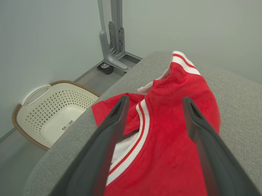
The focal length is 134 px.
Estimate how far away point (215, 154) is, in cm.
6.6
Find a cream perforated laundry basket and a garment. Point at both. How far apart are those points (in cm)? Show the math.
Cream perforated laundry basket: at (50, 114), depth ≈ 53.4 cm
Garment: at (165, 119), depth ≈ 17.0 cm
Offset in the image plane ≈ 43.3 cm
Depth offset = 53.4 - 17.0 = 36.4 cm
Straight-line distance = √(offset in the image plane² + depth offset²) = √(43.3² + 36.4²) = 56.6 cm
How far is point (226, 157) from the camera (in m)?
0.06
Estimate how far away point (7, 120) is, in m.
0.42
